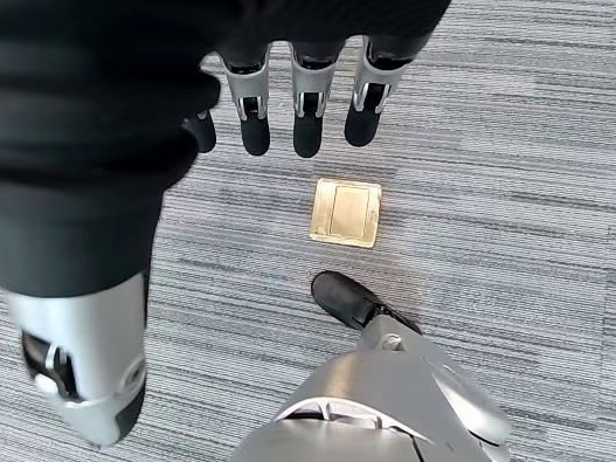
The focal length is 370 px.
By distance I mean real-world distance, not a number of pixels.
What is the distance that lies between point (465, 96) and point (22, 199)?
65.8 cm

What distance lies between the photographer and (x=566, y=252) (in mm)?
581

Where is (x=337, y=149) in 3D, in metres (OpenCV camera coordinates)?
(0.046, -0.132, 0.608)

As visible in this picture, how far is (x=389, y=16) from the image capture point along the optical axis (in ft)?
0.283

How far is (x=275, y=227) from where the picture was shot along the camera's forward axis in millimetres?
603

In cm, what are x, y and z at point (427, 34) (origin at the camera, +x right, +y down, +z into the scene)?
(3.0, -5.1, 10.1)

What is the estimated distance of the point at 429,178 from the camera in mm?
599

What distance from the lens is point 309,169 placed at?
2.000 feet

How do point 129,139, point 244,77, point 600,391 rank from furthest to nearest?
point 600,391, point 244,77, point 129,139

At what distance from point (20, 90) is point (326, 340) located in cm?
57.6

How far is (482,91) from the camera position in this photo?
23.90 inches

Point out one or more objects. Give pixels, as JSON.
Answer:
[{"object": "brass floor plate", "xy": [346, 212]}]

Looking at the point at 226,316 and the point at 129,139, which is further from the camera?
the point at 226,316

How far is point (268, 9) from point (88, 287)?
0.061 meters

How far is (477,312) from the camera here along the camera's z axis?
0.578 meters

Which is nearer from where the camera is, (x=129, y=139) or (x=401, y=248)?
(x=129, y=139)

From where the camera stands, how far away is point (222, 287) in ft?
1.957

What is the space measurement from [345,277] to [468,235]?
19.5 cm
